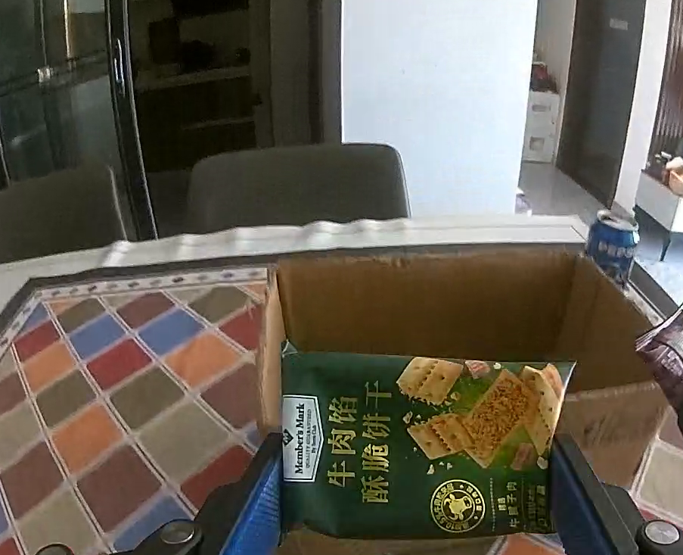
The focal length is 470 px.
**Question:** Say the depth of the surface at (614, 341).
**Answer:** Approximately 11.1 inches.

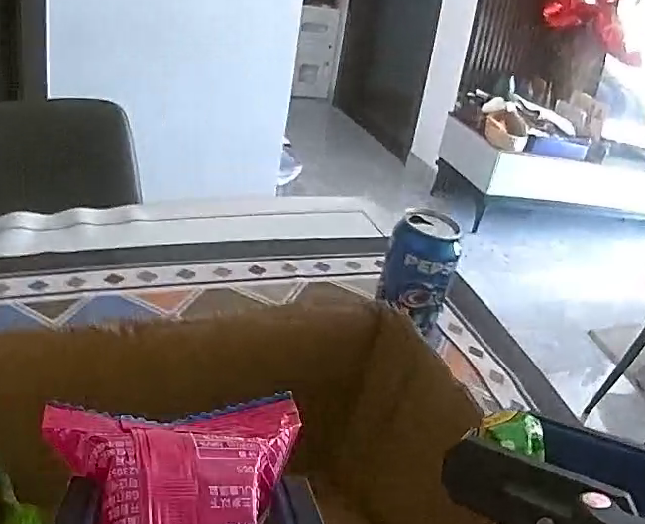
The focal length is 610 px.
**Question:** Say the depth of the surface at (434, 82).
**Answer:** Approximately 109.1 inches.

